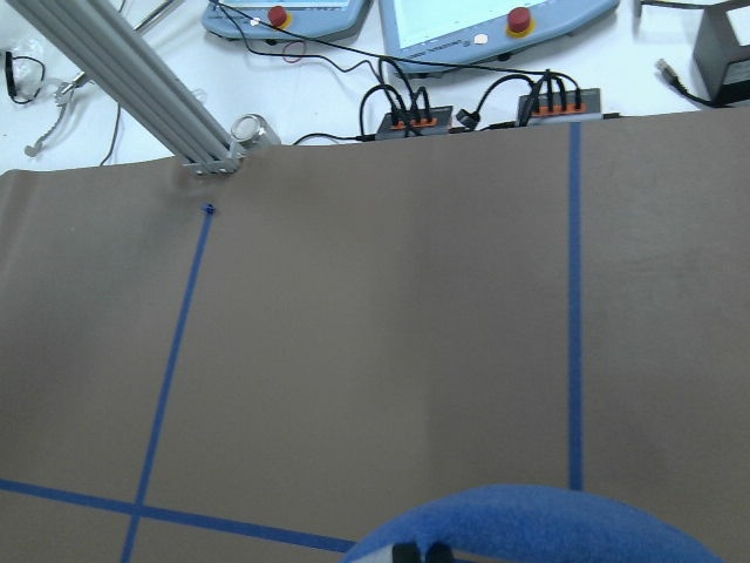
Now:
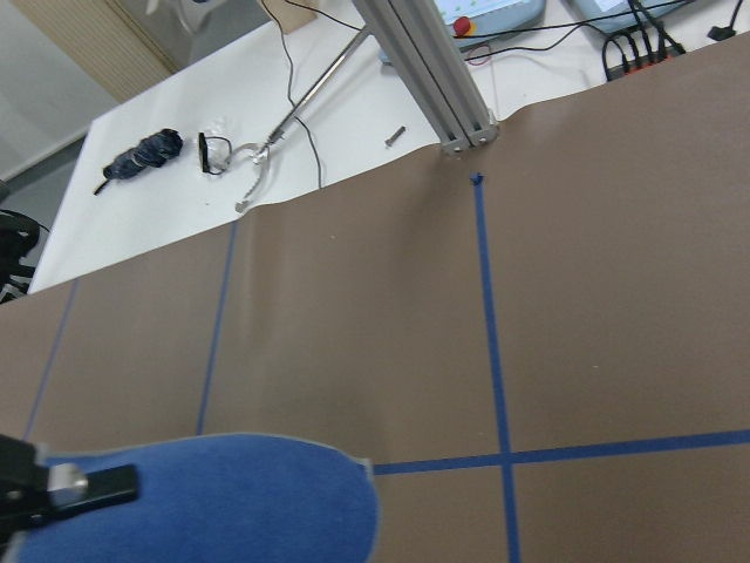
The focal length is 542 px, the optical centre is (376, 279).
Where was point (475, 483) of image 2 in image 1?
[105, 526]
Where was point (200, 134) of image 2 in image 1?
[8, 53]
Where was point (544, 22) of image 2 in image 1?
[356, 37]
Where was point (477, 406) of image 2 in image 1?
[132, 451]
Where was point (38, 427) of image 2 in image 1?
out of view
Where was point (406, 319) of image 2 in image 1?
[104, 343]
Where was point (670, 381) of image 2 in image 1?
[282, 471]
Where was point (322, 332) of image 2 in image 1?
[32, 334]
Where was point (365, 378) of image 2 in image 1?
[52, 394]
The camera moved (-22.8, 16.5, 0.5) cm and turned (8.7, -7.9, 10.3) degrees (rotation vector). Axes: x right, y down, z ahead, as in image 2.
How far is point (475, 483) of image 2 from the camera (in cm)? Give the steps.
Same point in image 1: (105, 526)
Lens distortion: small
Corrected for the turn = (105, 526) rotated by (-8.7, 7.9, -10.3) degrees = (229, 657)
Shift in x = 229 - 475 = -246 px
Pixels from centre = 229 - 376 = -147 px
Depth = (focal length · move right - pixels from centre · move ahead) / shift = (542 · (-22.8) - (-147) · 0.5) / (-246) = (-12357.6 - (-73.5)) / (-246) = -12284.1 / (-246) = 49.9 cm
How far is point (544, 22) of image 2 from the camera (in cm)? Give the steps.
Same point in image 1: (356, 37)
Lens distortion: small
Corrected for the turn = (356, 37) rotated by (-8.7, 7.9, -10.3) degrees = (396, 130)
Shift in x = 396 - 544 = -148 px
Pixels from centre = 396 - 376 = 20 px
Depth = (focal length · move right - pixels from centre · move ahead) / shift = (542 · (-22.8) - 20 · 0.5) / (-148) = (-12357.6 - 10) / (-148) = -12367.6 / (-148) = 83.6 cm
